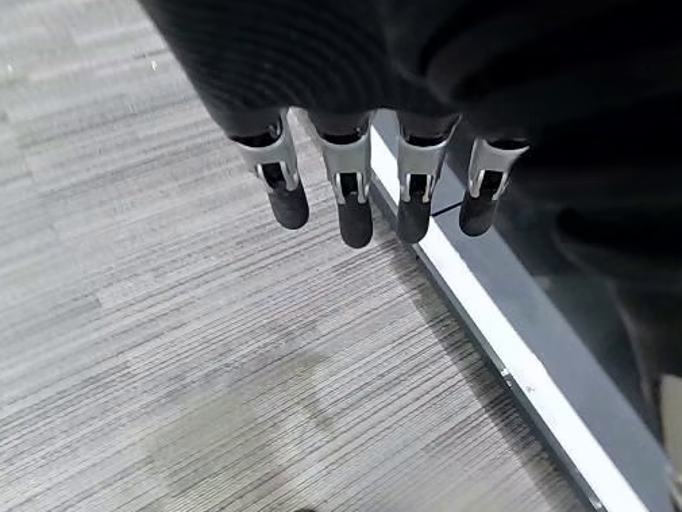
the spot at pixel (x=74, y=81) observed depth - 0.657 meters.
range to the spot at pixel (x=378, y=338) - 0.539 meters.
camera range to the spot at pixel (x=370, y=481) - 0.476 meters.
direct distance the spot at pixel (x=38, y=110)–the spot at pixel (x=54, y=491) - 0.489 meters.
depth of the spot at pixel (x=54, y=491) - 0.451 meters.
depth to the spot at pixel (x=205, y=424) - 0.484 meters.
